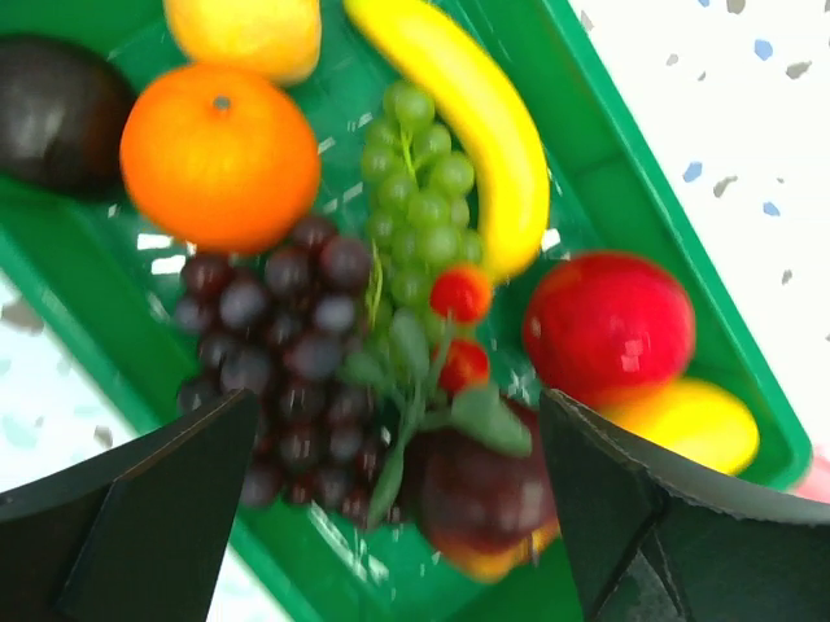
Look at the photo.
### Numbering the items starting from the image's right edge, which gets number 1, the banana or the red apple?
The red apple.

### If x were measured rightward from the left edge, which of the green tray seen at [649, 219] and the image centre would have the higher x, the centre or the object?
The object.

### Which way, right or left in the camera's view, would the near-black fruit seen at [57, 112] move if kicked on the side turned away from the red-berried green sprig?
Right.

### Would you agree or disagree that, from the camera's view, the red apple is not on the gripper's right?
Disagree.

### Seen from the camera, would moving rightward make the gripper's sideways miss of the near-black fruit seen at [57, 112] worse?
Yes.

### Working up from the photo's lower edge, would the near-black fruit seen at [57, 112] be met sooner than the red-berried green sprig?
No.

